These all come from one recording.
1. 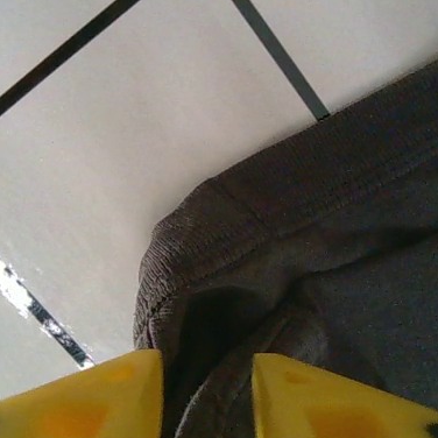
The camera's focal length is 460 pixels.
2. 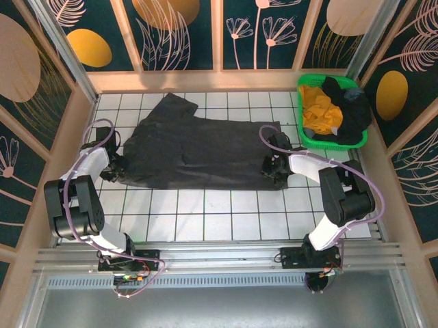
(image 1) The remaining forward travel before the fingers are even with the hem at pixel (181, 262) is 1 in.
